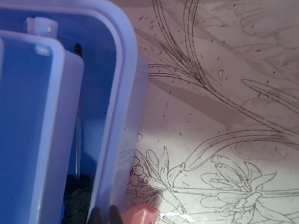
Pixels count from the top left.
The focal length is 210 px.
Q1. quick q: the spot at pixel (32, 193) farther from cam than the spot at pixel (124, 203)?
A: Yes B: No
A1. B

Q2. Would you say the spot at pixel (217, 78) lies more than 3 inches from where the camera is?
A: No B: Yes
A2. B

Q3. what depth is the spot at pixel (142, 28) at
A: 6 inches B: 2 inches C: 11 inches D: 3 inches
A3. A

